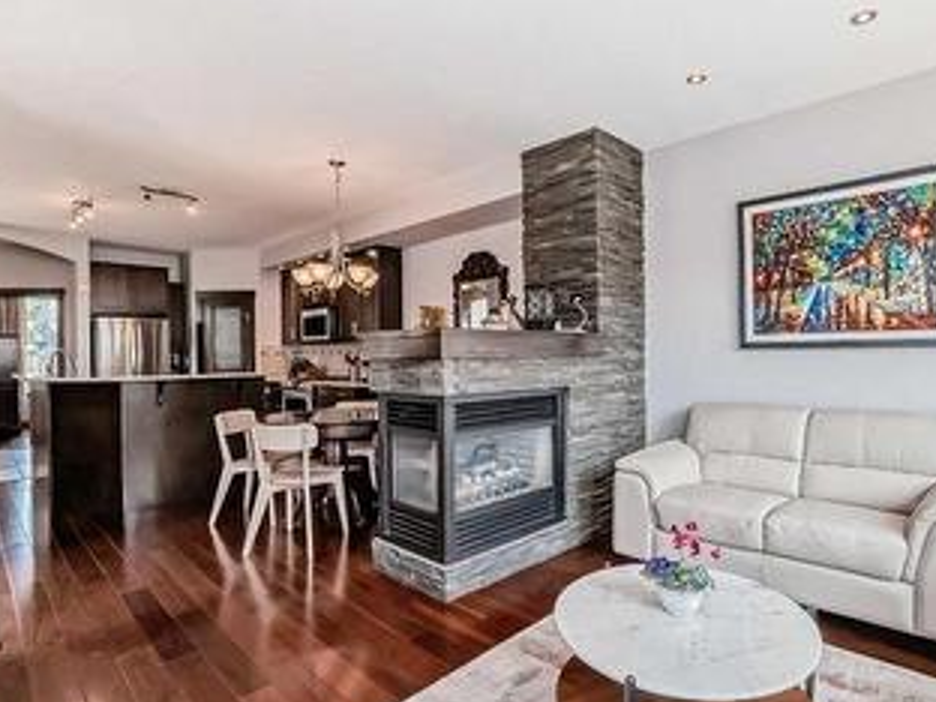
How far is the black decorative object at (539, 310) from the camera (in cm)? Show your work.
Edges: (539, 285), (539, 330)
Real span ≈ 29.9 cm
Span in the image = 330 − 285 = 45 px
Focal length ≈ 550 px
Distance from the camera = focal length × real span ÷ span in the image = 550 × 29.9 ÷ 45 = 365.4 cm
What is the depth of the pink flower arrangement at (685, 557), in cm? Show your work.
Edges: (650, 558), (717, 557)
Real span ≈ 21.3 cm
Span in the image = √((717 − 650)² + (558 − 557)²) = 67 px
Distance from the camera = focal length × real span ÷ span in the image = 550 × 21.3 ÷ 67 = 174.9 cm
